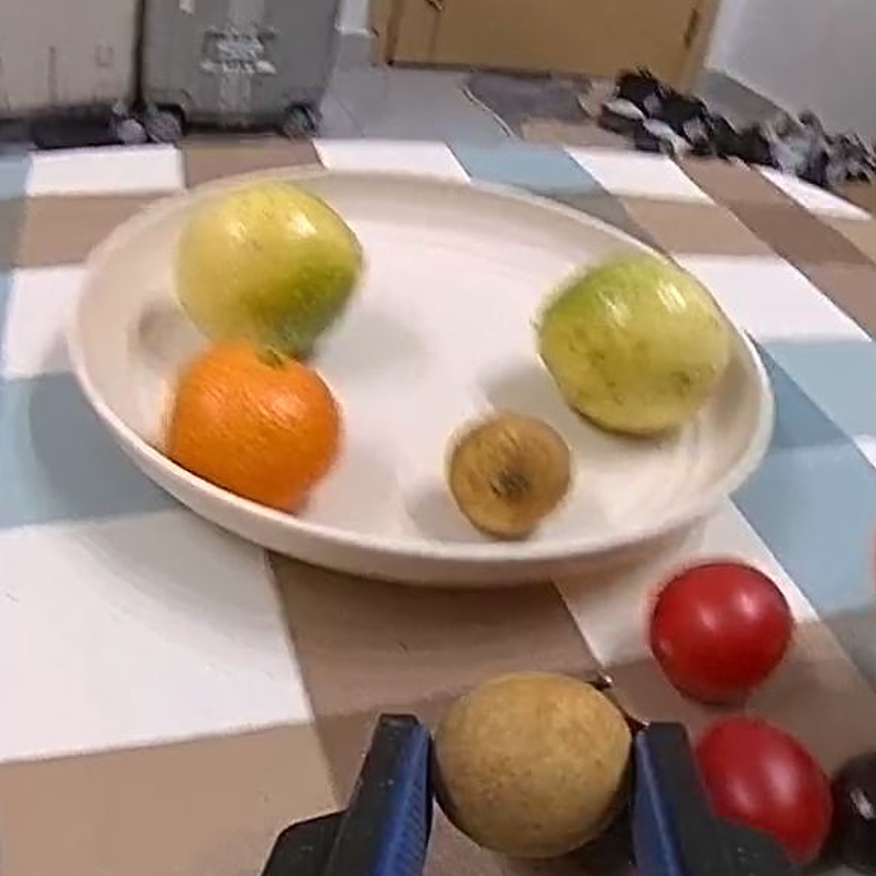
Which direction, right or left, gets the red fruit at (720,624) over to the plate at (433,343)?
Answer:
Left.
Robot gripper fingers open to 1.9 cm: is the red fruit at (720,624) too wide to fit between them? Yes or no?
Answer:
Yes.
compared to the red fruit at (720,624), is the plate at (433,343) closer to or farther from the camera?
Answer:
Farther.
